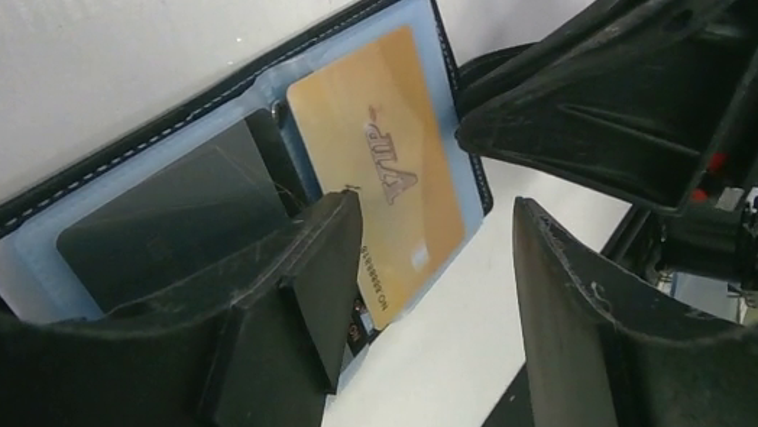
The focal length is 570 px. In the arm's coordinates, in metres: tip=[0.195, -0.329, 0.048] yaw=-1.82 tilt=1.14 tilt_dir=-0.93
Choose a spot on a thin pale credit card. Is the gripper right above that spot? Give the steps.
Thin pale credit card: pixel (362, 110)
Spot straight below the gripper: (348, 188)
Gap right in the picture ≈ 0.005 m
Gap up in the picture ≈ 0.023 m
Picture right, in the arm's axes = (cos(yaw), sin(yaw)) = (cos(-1.82), sin(-1.82)) = (-0.247, -0.969)
Picture up, in the arm's axes = (-sin(yaw), cos(yaw)) = (0.969, -0.247)
Move = gap right × picture right + gap up × picture up = 0.005 × (-0.247, -0.969) + 0.023 × (0.969, -0.247) = (0.021, -0.011) m
New position = tip + move = (0.195, -0.329) + (0.021, -0.011) = (0.216, -0.340) m
Distance to move = √(0.021² + (-0.011)²) = 0.024 m
Lined up (within 0.02 m)? 0.024 ≥ 0.02, so no
